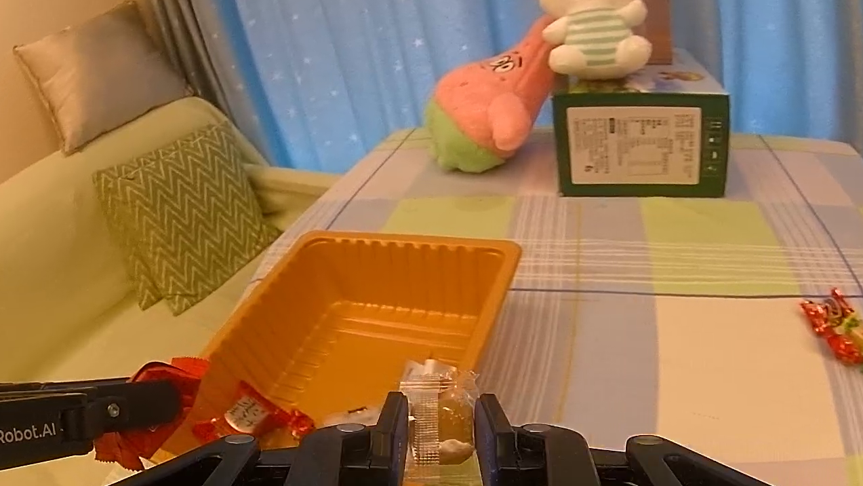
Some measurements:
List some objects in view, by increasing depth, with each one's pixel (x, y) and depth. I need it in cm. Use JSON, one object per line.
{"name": "green box", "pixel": [661, 130], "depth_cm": 50.7}
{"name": "pink plush toy", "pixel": [478, 114], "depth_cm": 61.2}
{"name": "beige pillow", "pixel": [93, 77], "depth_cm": 107.4}
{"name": "green patterned pillow", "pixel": [188, 210], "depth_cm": 113.8}
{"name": "green patterned pillow", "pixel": [146, 288], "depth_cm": 116.6}

